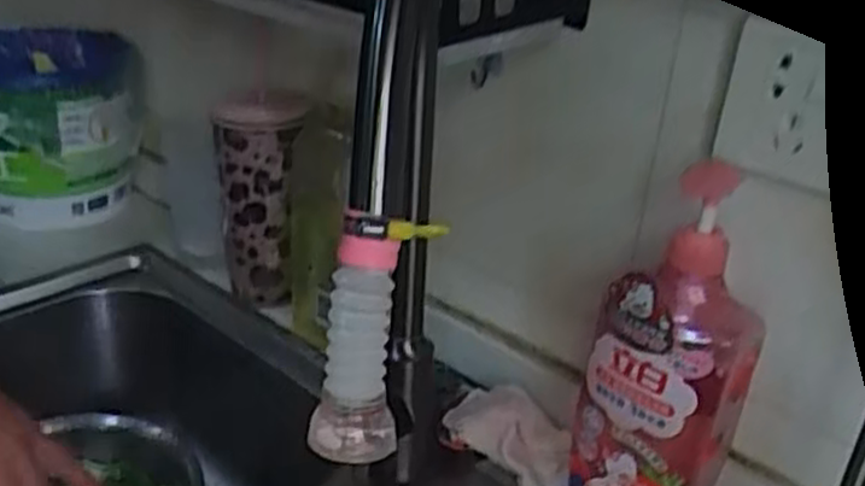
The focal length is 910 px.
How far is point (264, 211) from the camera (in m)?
0.836
